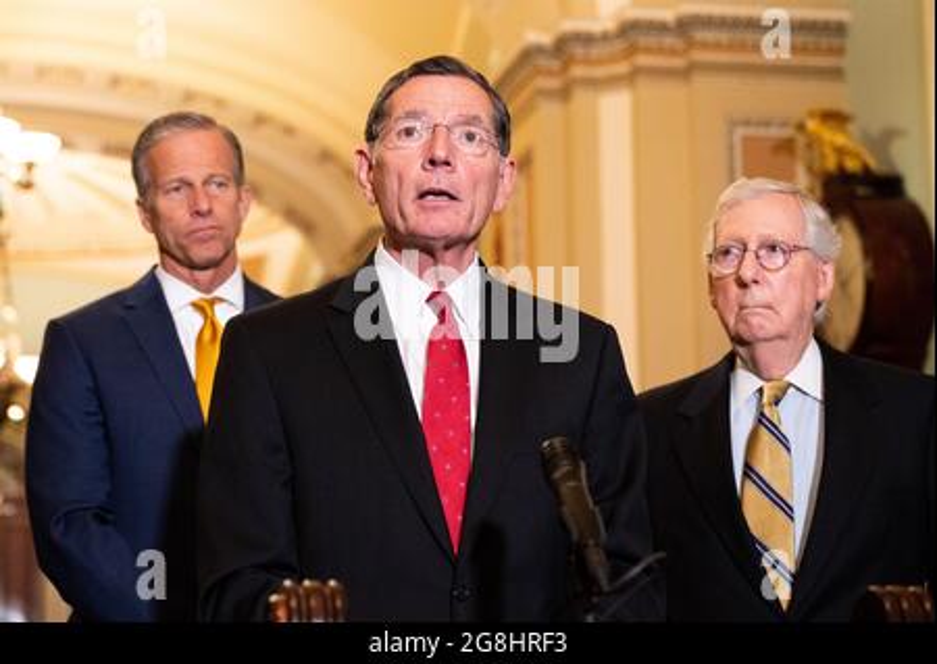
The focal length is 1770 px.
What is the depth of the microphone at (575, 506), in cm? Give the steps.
Opposite edges: (555, 436), (606, 591)
Real size across the line of sight ≈ 20.1 cm
Size in the image = √((606 - 555)² + (591 - 436)²) = 163 px
Distance from the camera = focal length × real size / size in the image = 1770 × 20.1 / 163 = 218.3 cm
